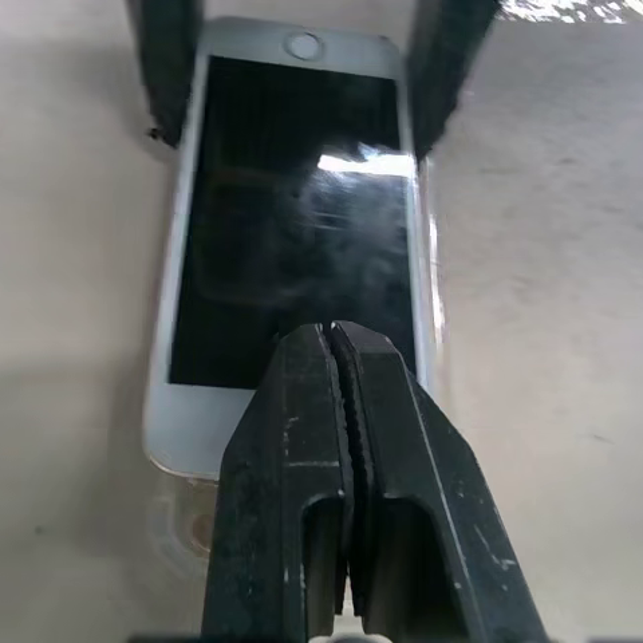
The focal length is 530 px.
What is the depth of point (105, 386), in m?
0.113
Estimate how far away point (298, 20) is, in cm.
16.5
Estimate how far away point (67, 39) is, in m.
0.157
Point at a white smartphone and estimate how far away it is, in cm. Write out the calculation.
Pixel: (298, 228)
Edge pixels: (167, 241), (428, 275)
Apparent size = √((428 - 167)² + (275 - 241)²) = 263 px
Actual size ≈ 5.7 cm
Distance = focal length · actual size / apparent size = 530 · 5.7 / 263 = 11.5 cm
